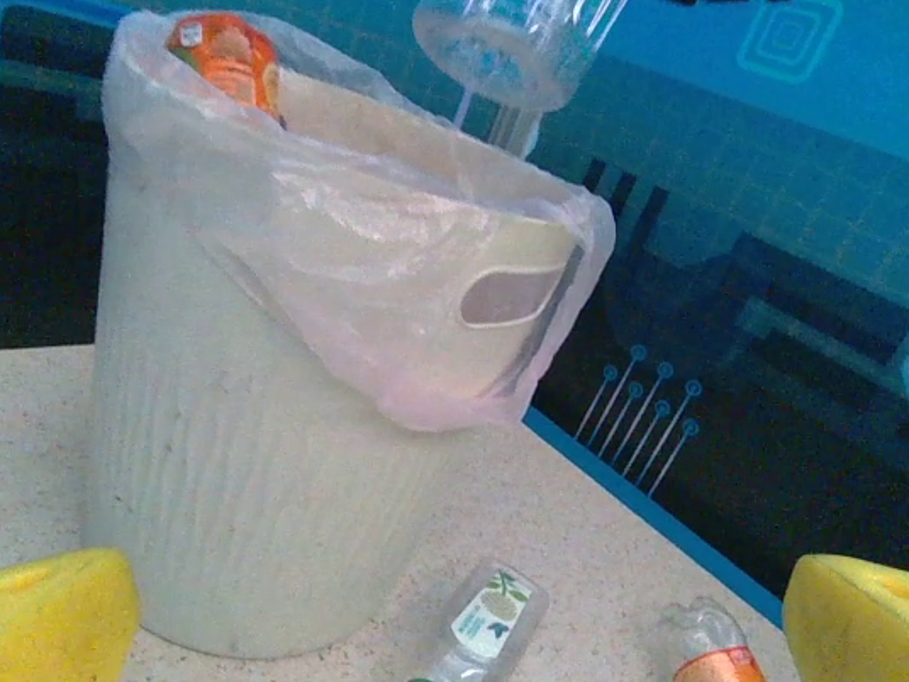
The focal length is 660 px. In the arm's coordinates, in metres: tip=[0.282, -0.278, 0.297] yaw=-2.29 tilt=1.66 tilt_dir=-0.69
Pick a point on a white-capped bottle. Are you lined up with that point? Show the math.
White-capped bottle: at (492, 613)
Spot straight below the gripper: below the image
Gap right in the image ≈ 0.103 m
Gap up in the image ≈ 0.245 m
Image right, in the arm's axes = (cos(yaw), sin(yaw)) = (cos(-2.29), sin(-2.29)) = (-0.659, -0.752)
Image up, in the arm's axes = (-sin(yaw), cos(yaw)) = (0.752, -0.659)
Move = gap right × image right + gap up × image up = 0.103 × (-0.659, -0.752) + 0.245 × (0.752, -0.659) = (0.116, -0.239) m
Target = tip + move = (0.282, -0.278) + (0.116, -0.239) = (0.398, -0.517) m
Length of the move = √(0.116² + (-0.239)²) = 0.266 m
Lined up (within 0.02 m)? 0.266 ≥ 0.02, so no
